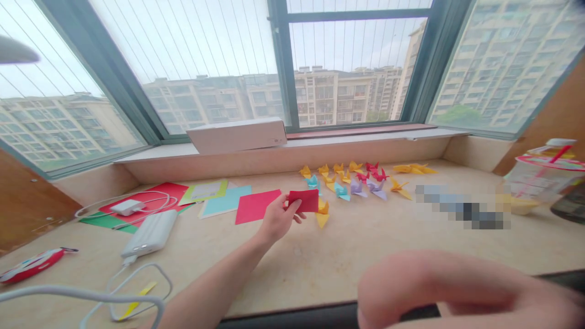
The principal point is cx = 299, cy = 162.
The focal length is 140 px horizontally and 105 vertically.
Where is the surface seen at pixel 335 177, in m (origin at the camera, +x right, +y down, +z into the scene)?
(0.135, 0.077, 0.545)

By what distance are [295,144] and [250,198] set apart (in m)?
0.356

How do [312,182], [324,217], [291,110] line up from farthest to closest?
[291,110] > [312,182] > [324,217]

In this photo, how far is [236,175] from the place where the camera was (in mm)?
676

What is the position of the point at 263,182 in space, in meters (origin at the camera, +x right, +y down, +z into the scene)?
(-0.153, 0.117, 0.617)

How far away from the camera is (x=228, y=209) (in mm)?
451

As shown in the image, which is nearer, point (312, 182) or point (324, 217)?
point (324, 217)

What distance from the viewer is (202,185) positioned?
606 millimetres

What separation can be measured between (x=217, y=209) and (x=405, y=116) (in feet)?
3.830

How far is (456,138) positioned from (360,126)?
43.6 centimetres

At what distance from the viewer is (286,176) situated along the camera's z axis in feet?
2.169

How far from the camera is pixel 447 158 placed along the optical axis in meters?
0.730

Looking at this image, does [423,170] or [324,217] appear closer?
[324,217]

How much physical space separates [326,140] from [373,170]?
276 millimetres

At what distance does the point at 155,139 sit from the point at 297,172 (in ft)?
2.661

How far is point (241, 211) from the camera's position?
440 mm

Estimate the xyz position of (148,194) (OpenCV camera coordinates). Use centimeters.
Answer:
(-60.9, 17.2, 58.2)

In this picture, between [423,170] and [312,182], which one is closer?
[312,182]

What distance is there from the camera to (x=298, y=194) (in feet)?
1.114

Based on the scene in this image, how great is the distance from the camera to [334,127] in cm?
79.0

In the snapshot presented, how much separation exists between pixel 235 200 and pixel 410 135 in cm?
80.4

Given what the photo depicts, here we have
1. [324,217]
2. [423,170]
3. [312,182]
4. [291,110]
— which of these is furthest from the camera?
[291,110]

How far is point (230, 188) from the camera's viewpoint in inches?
22.70
